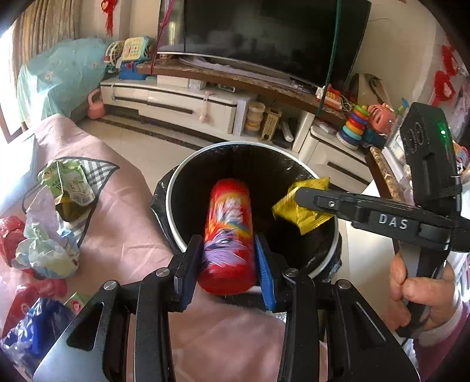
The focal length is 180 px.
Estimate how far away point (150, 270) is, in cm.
14.3
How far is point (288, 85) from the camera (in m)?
0.811
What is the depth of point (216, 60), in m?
0.896
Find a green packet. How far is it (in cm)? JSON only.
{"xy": [82, 195], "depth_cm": 17.0}
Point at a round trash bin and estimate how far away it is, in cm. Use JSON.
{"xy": [266, 169], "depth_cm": 27.5}
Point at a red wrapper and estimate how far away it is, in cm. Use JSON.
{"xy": [229, 272], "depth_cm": 9.0}
